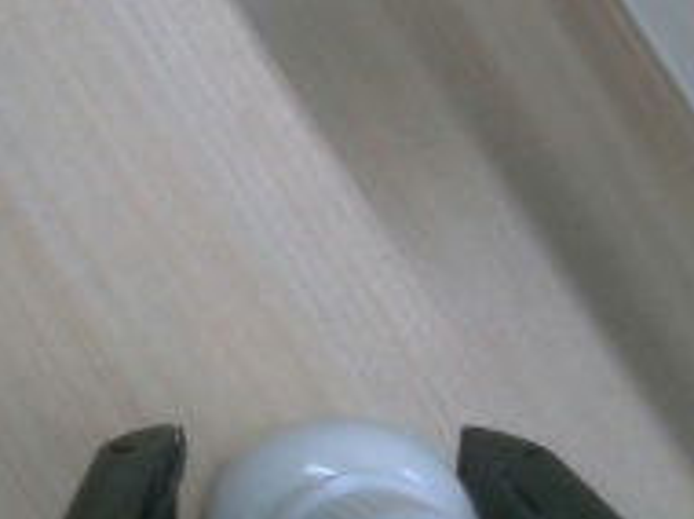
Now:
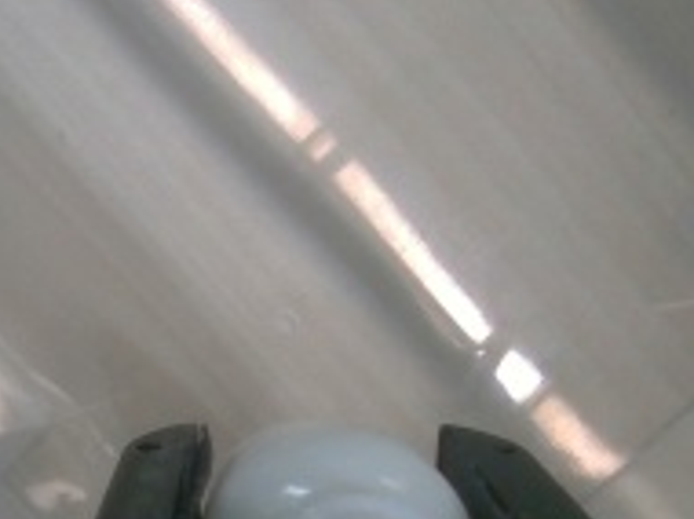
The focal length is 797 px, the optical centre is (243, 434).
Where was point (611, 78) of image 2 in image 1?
out of view
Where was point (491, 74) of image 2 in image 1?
out of view
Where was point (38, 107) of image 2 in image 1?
out of view
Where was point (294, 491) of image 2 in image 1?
moved
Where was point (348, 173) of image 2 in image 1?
out of view
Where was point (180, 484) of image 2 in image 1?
on the gripper
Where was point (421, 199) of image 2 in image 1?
out of view
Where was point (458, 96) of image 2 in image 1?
out of view
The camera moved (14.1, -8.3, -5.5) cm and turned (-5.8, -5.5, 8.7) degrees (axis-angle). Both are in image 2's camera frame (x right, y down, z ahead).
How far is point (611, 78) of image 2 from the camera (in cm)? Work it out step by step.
Same point in image 1: out of view, so can't triangulate
Depth by eye ≈ 16.6 cm
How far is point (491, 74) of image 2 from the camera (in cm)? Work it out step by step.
Same point in image 1: out of view, so can't triangulate
Depth by eye ≈ 16.7 cm
